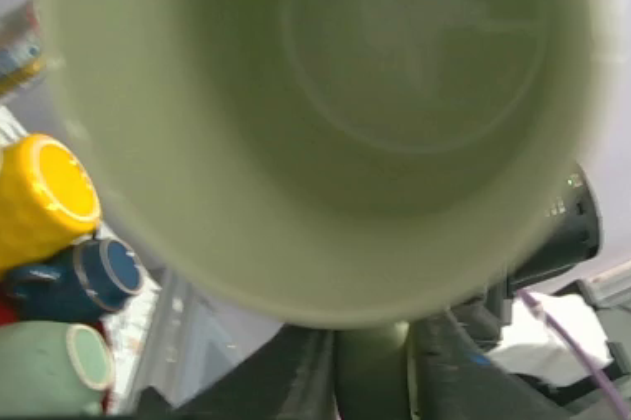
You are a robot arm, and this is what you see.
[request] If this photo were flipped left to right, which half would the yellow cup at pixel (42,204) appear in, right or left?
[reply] Right
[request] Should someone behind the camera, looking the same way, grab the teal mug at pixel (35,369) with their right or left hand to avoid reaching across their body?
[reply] Left
